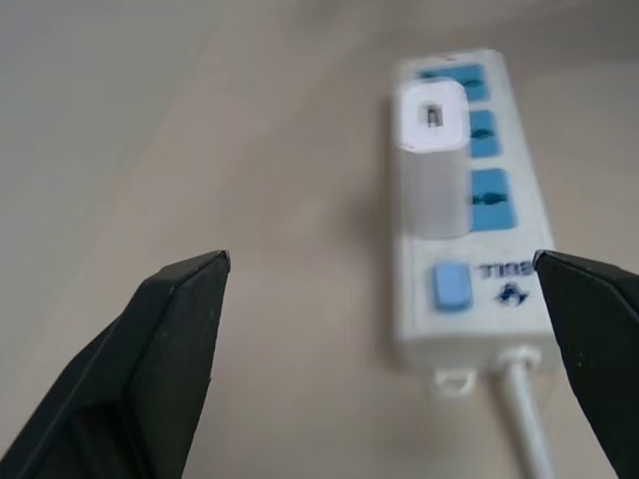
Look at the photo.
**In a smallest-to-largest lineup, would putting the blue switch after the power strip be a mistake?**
yes

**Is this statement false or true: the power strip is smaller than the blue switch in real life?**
false

